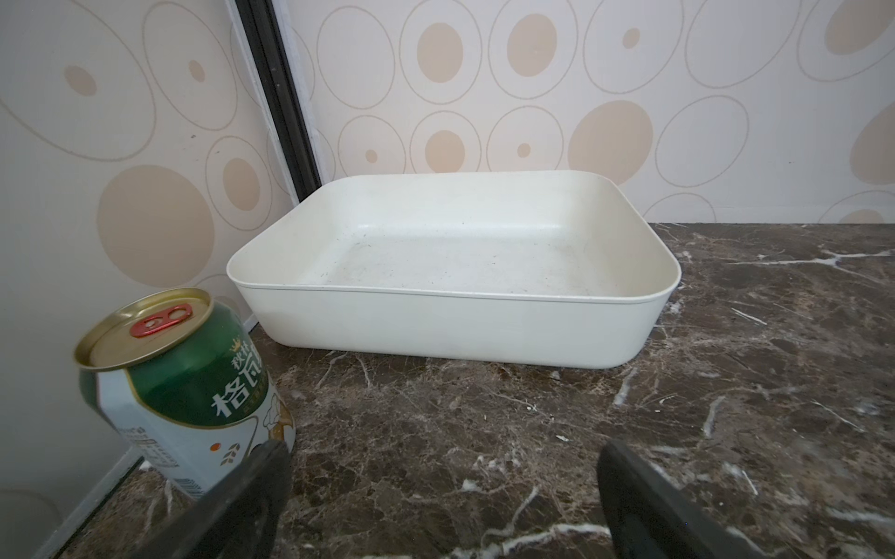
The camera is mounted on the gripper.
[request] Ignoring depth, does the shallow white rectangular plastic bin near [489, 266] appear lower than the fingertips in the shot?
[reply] No.
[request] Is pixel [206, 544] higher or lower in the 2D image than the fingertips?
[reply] Pixel [206, 544] is lower in the 2D image.
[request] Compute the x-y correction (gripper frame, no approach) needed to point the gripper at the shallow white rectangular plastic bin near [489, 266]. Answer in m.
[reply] Shift 0.060 metres to the right and 0.072 metres down.
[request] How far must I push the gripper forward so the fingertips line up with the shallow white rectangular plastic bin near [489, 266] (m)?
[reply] About 0.288 metres, forward only.
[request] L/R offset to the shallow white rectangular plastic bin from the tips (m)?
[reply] 0.060 metres to the right or so.
